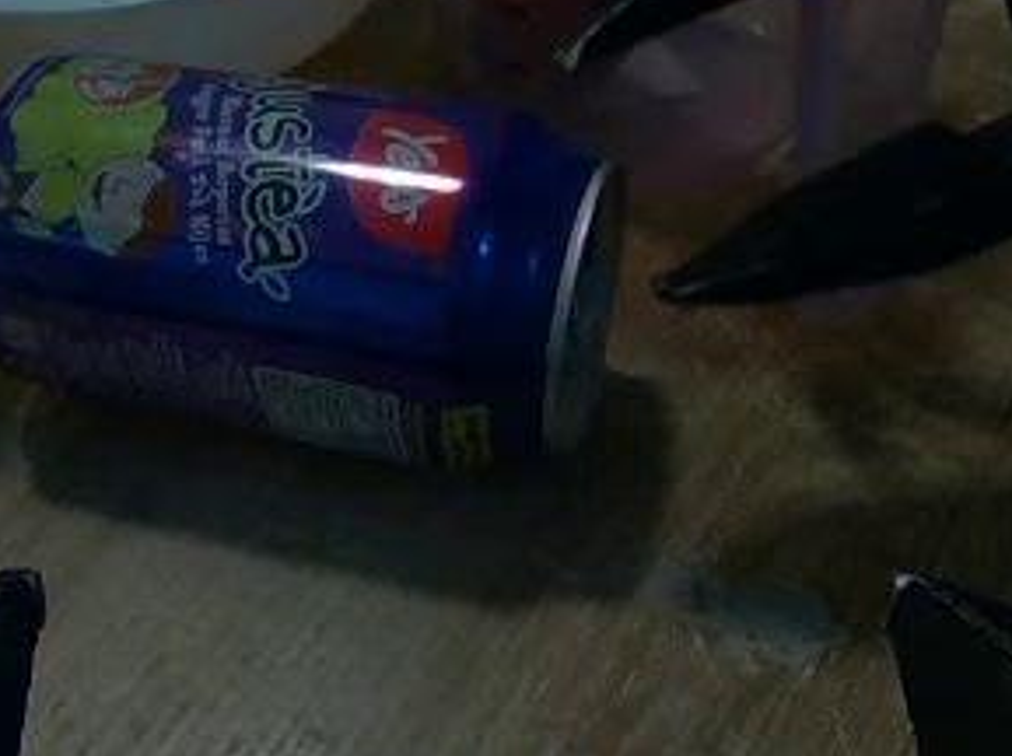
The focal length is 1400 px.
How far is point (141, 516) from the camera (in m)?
0.27
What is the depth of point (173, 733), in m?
0.23
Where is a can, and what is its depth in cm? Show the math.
Position in the image: (348, 271)
Endpoints: (264, 427), (312, 87)
Span in pixels = √((312 - 264)² + (427 - 87)²) = 343 px
Physical span ≈ 6.2 cm
Depth = focal length · physical span / span in pixels = 1400 · 6.2 / 343 = 25.3 cm
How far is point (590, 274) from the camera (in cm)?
24.0
